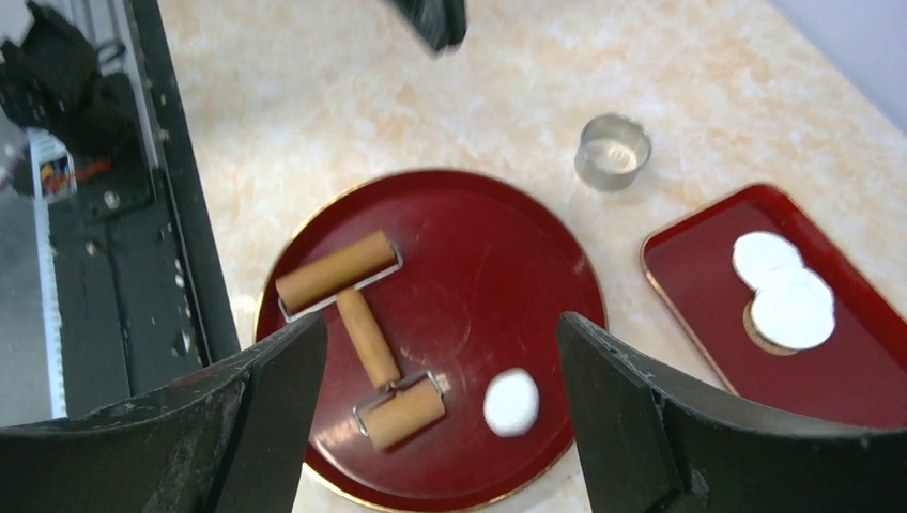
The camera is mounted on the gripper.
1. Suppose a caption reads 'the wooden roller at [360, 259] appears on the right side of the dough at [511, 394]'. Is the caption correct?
no
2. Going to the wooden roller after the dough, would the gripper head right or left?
left
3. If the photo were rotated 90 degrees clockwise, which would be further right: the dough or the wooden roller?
the wooden roller
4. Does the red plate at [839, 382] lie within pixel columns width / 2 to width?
yes
